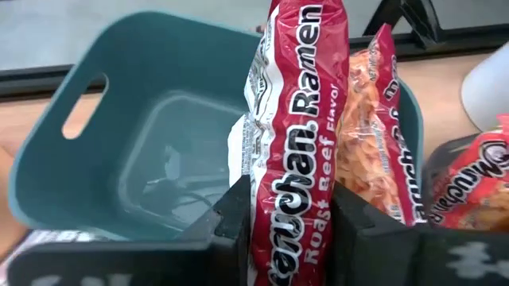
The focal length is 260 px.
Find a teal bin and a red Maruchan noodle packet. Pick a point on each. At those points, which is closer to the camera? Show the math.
Teal bin: pixel (122, 183), depth ≈ 20.2 cm
Red Maruchan noodle packet: pixel (296, 84), depth ≈ 7.4 cm
Depths: 7.4 < 20.2
Answer: red Maruchan noodle packet
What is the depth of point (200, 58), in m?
0.191
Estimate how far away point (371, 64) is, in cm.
12.4
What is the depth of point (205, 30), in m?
0.168
